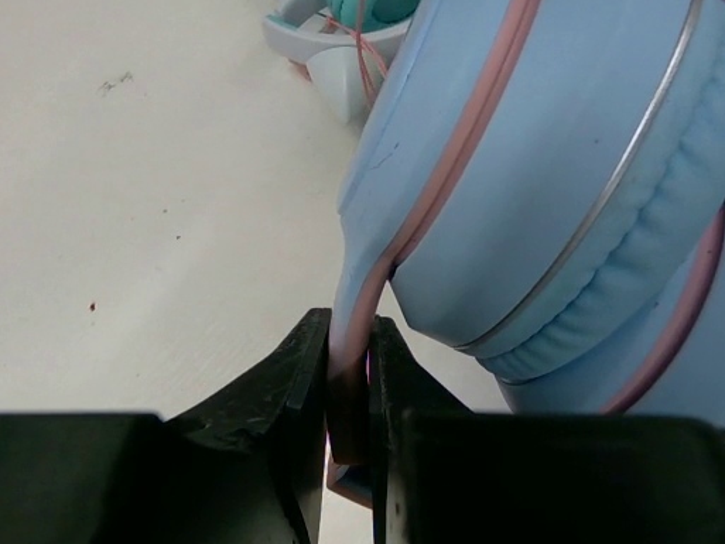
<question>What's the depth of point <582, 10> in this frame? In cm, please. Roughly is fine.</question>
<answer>8 cm</answer>
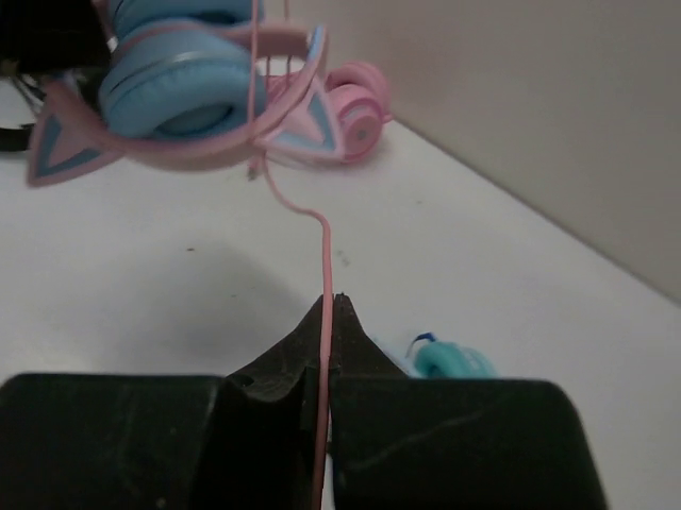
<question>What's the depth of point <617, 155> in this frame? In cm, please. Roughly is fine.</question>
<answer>56 cm</answer>
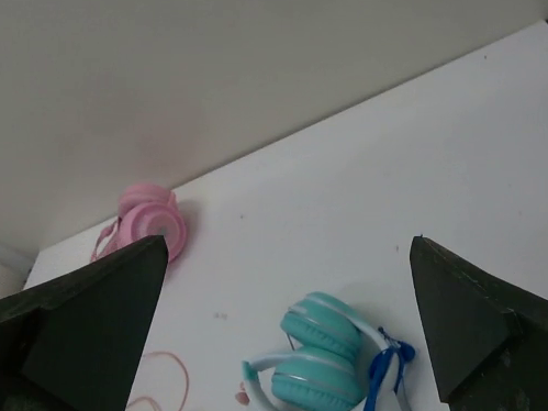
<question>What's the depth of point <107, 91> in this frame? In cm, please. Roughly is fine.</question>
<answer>69 cm</answer>
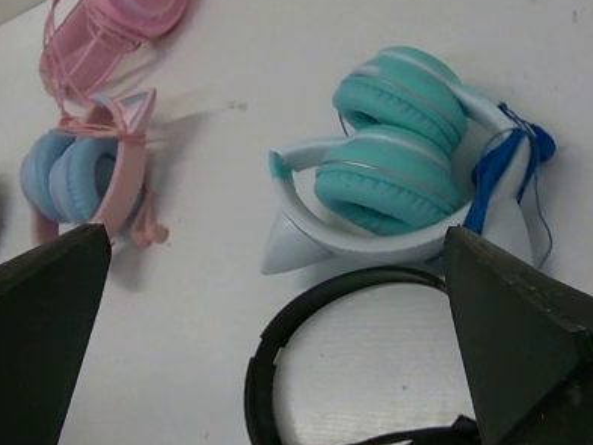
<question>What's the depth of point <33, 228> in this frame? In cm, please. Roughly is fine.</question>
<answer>56 cm</answer>
